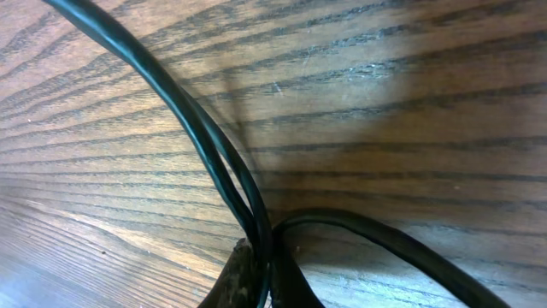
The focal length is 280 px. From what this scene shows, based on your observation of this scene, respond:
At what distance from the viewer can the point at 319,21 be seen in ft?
0.202

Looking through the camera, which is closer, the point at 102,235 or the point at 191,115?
the point at 191,115

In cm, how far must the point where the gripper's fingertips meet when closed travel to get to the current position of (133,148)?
6.6

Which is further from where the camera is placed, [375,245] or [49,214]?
[49,214]

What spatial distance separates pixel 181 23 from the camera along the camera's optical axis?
0.249ft

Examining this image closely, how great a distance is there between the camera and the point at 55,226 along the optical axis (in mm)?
173

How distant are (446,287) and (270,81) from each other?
0.231ft

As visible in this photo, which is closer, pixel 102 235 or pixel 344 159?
pixel 344 159

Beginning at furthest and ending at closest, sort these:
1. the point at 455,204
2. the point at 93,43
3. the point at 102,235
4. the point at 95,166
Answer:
the point at 102,235
the point at 95,166
the point at 93,43
the point at 455,204

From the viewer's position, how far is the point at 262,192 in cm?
8.8

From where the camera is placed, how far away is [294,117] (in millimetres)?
73

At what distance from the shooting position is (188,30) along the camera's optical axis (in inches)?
2.99

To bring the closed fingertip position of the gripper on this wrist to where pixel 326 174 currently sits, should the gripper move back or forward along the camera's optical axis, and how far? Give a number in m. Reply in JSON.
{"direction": "back", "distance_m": 0.019}

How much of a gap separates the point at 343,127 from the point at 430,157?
21 mm

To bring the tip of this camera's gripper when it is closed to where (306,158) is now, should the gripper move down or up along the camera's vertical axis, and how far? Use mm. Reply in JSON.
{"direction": "up", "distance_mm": 33}

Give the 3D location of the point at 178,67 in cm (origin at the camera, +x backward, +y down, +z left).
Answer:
(-8.2, -2.6, 2.8)

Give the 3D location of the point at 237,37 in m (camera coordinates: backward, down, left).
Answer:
(-0.071, -0.030, 0.009)

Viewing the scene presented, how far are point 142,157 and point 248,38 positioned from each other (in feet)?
0.215

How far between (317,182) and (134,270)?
0.127 metres

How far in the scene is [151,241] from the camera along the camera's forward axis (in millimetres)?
130

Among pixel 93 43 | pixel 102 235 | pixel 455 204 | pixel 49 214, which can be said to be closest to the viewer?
pixel 455 204

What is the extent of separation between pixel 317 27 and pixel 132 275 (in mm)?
160

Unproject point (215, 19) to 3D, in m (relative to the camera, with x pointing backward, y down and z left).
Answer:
(-0.071, -0.034, 0.014)

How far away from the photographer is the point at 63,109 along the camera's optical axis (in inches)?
4.61

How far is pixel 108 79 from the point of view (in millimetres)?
98

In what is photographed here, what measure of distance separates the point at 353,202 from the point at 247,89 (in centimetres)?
4.2

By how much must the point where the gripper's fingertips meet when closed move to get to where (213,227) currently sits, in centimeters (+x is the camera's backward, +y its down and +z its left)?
(-1.1, -0.6, 2.2)
